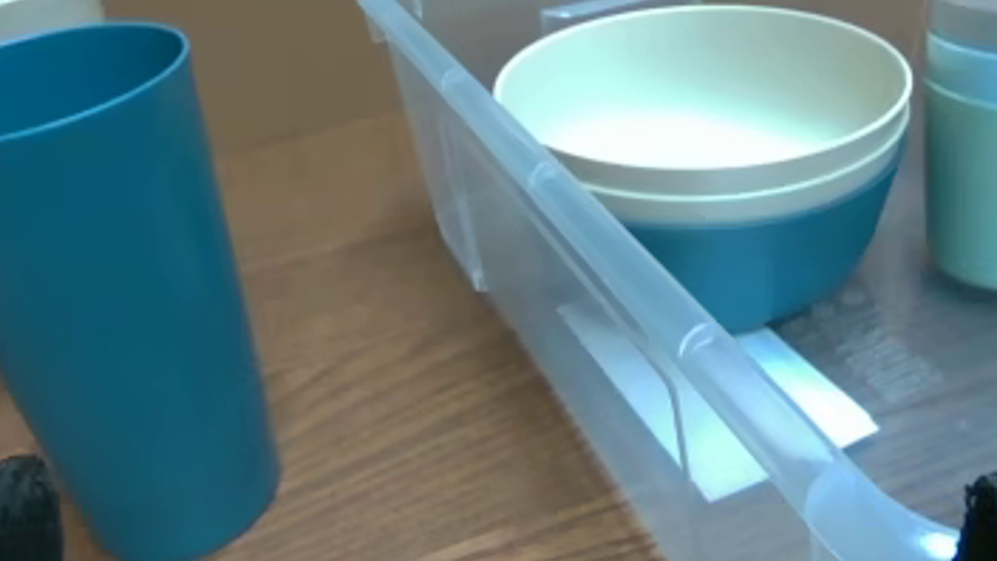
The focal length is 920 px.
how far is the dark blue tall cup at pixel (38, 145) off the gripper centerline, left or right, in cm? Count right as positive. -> -11.9
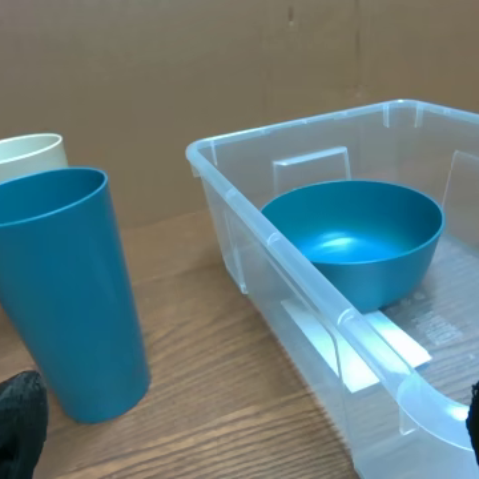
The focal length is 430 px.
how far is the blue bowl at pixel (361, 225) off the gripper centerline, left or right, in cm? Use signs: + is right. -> 10.7
